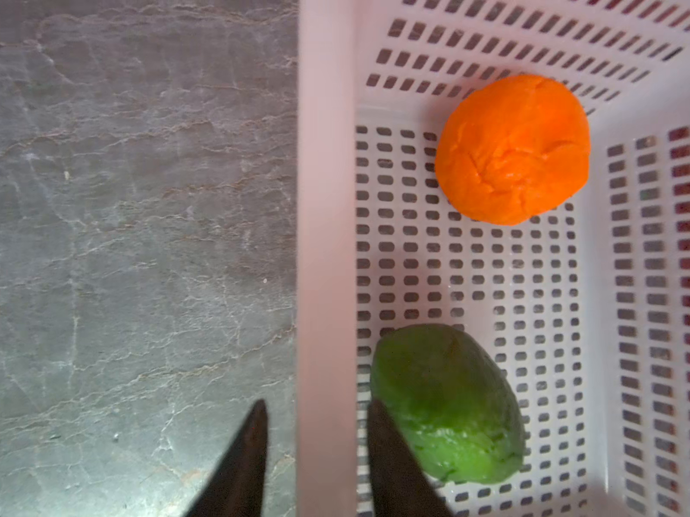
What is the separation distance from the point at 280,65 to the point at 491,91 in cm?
11.6

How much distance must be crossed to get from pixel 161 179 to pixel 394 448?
154 mm

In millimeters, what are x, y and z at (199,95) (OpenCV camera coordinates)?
(-81, -85, 151)

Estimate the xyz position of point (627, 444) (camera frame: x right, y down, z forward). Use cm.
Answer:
(18.4, 11.4, 21.6)

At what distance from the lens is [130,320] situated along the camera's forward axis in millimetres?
138

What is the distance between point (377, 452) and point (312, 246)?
0.179 feet

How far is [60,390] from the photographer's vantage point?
0.127 metres

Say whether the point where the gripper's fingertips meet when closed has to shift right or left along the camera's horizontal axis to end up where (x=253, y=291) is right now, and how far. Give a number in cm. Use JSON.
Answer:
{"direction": "left", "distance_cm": 4.0}

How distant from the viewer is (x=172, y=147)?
14.6 centimetres

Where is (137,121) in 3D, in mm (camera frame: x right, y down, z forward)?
(-110, -68, 140)

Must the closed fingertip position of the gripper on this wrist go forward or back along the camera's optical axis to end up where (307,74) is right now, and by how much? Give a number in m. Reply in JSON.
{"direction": "back", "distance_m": 0.032}

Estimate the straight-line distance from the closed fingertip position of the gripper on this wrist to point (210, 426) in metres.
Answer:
0.089

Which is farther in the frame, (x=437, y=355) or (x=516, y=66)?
(x=516, y=66)

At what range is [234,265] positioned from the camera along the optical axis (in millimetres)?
155

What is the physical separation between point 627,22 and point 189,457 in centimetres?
29.6

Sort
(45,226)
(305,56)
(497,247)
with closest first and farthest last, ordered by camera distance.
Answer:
(305,56) → (45,226) → (497,247)

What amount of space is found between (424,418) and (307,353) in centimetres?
8.1

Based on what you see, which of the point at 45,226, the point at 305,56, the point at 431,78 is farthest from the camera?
the point at 431,78

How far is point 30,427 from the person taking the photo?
0.401 ft

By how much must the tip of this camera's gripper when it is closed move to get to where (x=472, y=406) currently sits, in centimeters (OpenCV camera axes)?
(6.1, 0.6, 2.7)

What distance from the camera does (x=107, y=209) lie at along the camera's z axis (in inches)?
5.31

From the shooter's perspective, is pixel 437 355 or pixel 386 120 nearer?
pixel 437 355

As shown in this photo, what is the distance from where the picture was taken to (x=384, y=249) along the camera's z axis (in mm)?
175

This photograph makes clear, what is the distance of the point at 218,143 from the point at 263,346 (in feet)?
0.357

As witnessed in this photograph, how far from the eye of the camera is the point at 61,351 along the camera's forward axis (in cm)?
12.7

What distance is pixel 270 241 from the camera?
16.2 cm

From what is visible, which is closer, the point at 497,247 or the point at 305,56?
the point at 305,56
